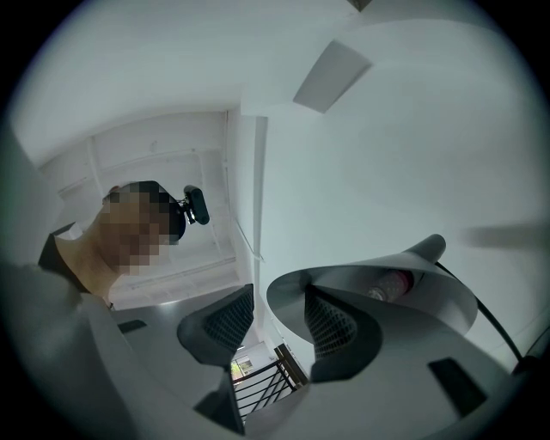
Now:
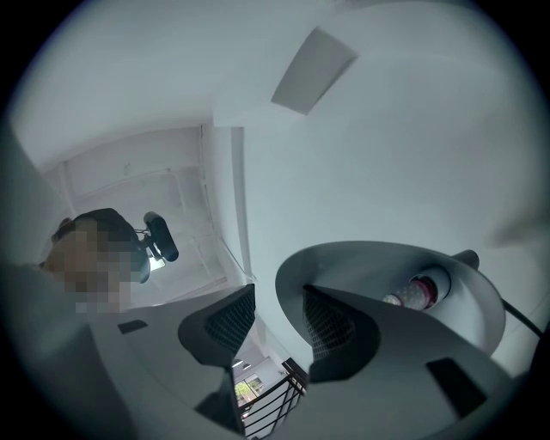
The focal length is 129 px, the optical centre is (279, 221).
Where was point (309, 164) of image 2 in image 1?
[322, 158]
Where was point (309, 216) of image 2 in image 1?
[317, 204]
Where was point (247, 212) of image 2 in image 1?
[263, 197]
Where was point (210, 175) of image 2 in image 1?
[232, 159]
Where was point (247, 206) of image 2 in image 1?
[263, 191]
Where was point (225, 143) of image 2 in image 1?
[249, 131]
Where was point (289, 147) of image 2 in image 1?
[306, 141]
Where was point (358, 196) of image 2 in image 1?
[360, 190]
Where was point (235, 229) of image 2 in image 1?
[251, 212]
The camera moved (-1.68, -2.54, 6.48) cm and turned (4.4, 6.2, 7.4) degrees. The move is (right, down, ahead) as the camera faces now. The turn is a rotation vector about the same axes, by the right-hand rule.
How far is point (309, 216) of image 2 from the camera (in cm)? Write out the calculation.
Same point in image 1: (317, 204)
Lens distortion: small
Without the rotation = (317, 204) rotated by (-4.4, -6.2, -7.4) degrees = (300, 211)
Parallax in x = 300 - 309 = -9 px, too small to triangulate
Depth by eye ≈ 43.6 cm
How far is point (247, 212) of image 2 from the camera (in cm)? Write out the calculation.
Same point in image 1: (263, 197)
Lens distortion: small
Without the rotation = (263, 197) rotated by (-4.4, -6.2, -7.4) degrees = (246, 210)
Parallax in y = 210 - 212 = -2 px, too small to triangulate
Depth by eye ≈ 83.0 cm
